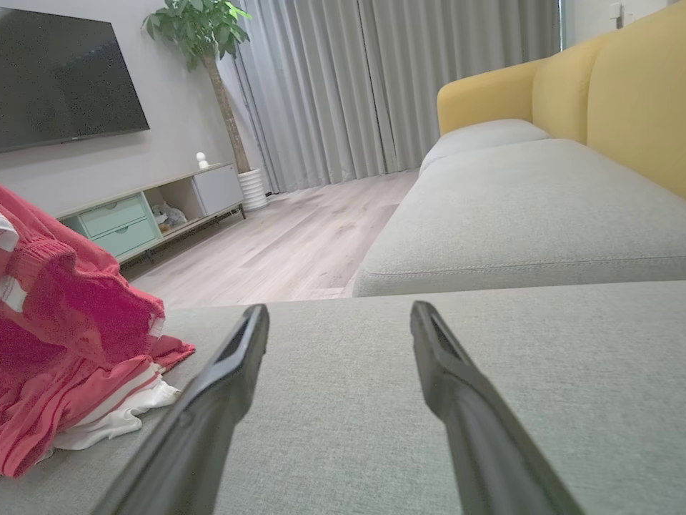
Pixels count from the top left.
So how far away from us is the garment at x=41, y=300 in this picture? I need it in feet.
0.9 feet
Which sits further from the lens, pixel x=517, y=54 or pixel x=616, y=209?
Pixel x=517, y=54
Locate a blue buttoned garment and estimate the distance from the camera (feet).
Can't see any blue buttoned garment
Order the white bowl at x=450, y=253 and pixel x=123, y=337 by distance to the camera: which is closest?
Not in this picture
